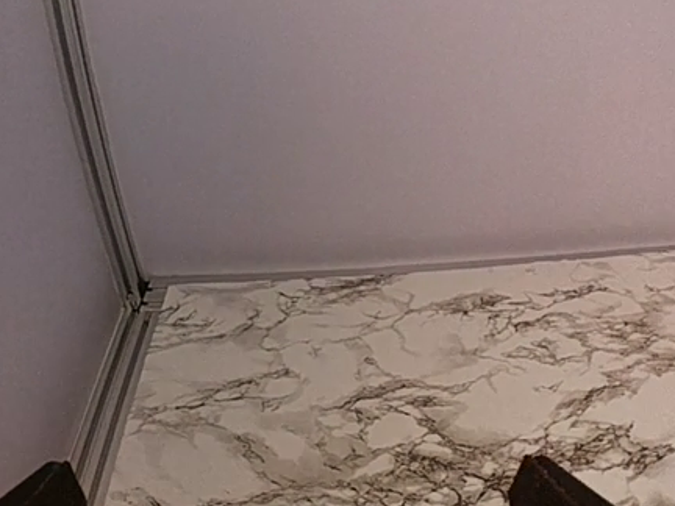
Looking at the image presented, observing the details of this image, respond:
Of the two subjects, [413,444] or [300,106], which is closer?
[413,444]

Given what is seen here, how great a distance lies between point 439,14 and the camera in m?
0.532

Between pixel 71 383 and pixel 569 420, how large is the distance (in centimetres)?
51.2

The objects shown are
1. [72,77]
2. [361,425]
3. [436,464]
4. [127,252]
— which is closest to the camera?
[436,464]

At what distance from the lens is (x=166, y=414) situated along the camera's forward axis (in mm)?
502

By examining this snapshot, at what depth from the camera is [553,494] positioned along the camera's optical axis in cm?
8.1

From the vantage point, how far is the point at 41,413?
16.83 inches

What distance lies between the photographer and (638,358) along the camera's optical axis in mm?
535

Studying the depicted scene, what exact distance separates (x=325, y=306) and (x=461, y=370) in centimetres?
18.4

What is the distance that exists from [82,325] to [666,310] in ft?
2.337

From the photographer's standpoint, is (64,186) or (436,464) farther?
(64,186)

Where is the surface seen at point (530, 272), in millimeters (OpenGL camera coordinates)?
(257, -28, -674)

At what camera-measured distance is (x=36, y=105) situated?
468 mm

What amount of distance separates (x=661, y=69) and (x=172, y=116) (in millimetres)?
622

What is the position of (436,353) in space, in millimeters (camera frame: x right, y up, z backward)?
(109, -110, -566)

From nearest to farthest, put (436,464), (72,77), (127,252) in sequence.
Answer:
(436,464) → (72,77) → (127,252)

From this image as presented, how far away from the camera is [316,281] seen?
0.674 metres

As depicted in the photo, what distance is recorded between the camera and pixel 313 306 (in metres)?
0.636

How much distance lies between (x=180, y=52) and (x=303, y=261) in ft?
1.033

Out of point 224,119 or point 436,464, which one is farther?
point 224,119

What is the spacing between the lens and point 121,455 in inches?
18.03

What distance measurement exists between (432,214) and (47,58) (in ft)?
1.652

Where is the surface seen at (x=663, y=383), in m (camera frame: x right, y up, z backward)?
(0.362, -0.147, -0.500)
